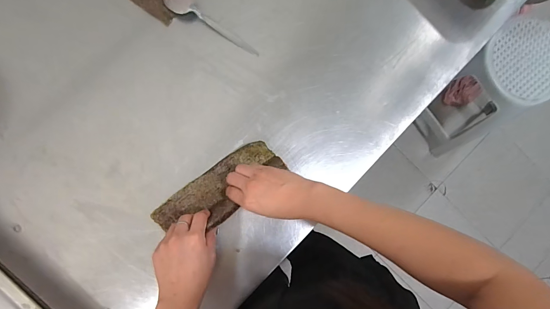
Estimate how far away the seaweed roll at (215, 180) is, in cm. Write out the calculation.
Edge pixels: (164, 231), (273, 152)
Actual size ≈ 20.1 cm
Size in the image = √((273 - 164)² + (231 - 152)²) = 135 px
Focal length ≈ 310 px
Depth = focal length · actual size / size in the image = 310 · 20.1 / 135 = 46.2 cm
